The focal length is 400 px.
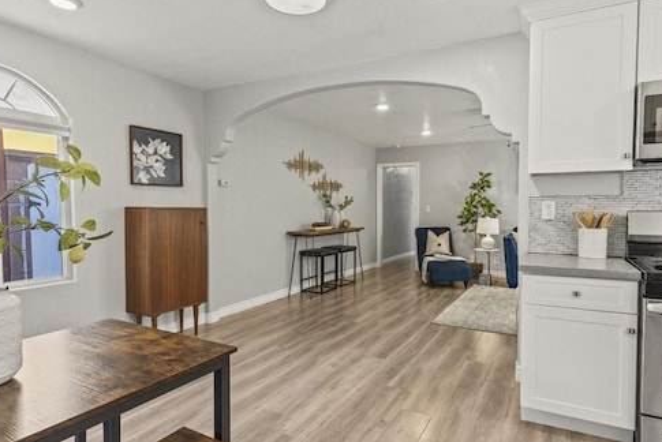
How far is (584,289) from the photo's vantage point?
2037mm

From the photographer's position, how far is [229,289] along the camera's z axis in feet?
15.7

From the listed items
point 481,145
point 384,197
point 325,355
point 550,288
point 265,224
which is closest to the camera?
point 550,288

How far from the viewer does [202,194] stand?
446 cm

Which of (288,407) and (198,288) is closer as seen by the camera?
(288,407)

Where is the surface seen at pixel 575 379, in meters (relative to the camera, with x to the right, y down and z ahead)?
(1.32, 0.86, 2.07)

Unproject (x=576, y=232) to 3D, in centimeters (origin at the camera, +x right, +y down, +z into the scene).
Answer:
(163, 8, 257)

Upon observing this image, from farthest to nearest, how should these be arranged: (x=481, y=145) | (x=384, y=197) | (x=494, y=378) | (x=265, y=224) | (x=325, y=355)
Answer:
(x=384, y=197), (x=481, y=145), (x=265, y=224), (x=325, y=355), (x=494, y=378)

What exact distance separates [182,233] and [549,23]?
10.9ft

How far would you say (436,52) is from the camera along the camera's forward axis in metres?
3.11

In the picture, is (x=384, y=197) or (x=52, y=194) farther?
(x=384, y=197)

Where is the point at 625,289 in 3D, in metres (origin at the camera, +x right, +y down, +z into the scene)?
(1.49, 0.35, 1.94)

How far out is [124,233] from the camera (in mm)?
3683

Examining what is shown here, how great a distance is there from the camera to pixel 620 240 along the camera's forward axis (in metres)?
2.45

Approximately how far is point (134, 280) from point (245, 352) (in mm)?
1175

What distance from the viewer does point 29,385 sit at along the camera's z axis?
108cm

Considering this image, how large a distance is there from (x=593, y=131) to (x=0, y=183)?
397 centimetres

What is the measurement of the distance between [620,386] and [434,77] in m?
2.39

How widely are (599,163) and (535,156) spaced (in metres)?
0.36

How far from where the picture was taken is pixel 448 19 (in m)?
2.65

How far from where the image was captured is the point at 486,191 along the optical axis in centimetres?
719

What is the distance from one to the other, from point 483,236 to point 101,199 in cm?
591

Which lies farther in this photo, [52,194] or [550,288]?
[52,194]
